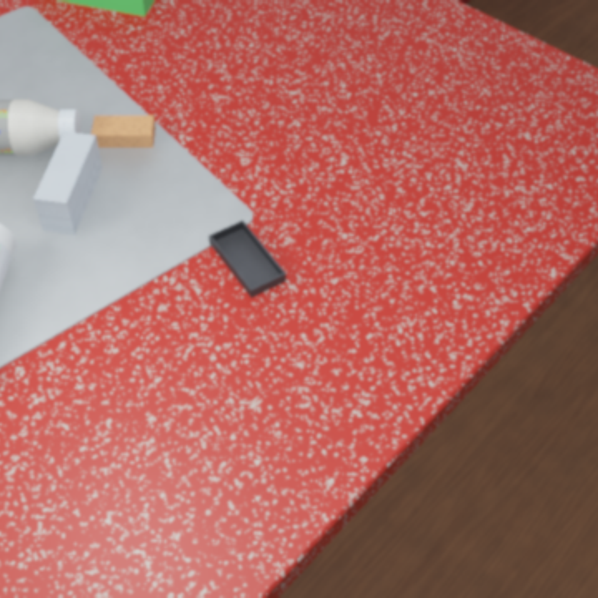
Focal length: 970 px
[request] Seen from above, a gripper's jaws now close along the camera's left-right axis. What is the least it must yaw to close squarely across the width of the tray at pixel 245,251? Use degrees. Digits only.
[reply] 33
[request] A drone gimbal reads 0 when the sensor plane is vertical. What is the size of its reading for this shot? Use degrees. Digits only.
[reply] 52
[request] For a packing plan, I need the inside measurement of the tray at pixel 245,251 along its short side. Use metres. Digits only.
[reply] 0.028
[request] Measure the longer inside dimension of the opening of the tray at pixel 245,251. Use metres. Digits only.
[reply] 0.063
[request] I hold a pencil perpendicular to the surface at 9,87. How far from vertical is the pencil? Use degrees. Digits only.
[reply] 0
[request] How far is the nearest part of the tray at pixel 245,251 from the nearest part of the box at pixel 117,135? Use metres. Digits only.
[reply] 0.122
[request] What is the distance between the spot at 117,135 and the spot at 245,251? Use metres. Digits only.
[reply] 0.166
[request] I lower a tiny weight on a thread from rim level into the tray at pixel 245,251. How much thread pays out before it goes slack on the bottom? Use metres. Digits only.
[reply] 0.008
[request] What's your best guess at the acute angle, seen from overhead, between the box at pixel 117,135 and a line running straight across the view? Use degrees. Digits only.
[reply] 1
